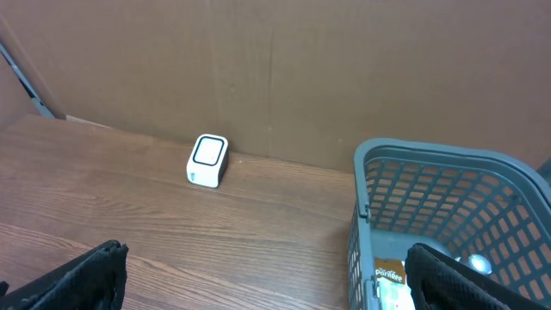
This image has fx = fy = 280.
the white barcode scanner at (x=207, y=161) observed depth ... 0.745 metres
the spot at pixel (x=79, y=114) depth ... 0.994 metres
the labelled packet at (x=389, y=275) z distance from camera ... 0.544 metres
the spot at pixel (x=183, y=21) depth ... 0.627 metres
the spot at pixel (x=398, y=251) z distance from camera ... 0.616 metres
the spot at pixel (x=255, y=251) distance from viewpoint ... 0.640 metres
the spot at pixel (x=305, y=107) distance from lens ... 0.700 metres
